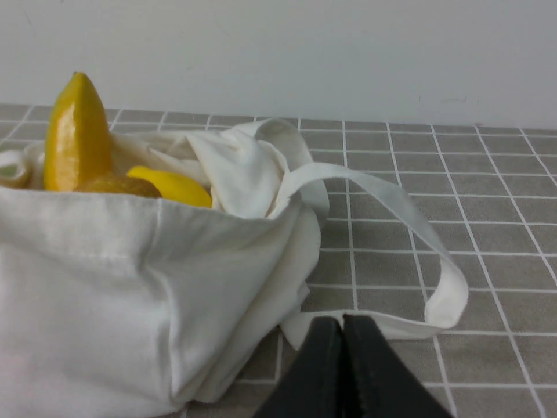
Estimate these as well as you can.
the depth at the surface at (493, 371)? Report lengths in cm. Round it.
around 31 cm
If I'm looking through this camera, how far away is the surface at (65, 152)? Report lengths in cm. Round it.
around 32 cm
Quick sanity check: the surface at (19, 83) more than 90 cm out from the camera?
no
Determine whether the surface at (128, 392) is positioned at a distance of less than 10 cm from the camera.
no
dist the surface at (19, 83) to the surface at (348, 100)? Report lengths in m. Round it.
around 0.36 m
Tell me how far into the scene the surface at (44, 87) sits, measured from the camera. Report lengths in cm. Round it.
around 60 cm
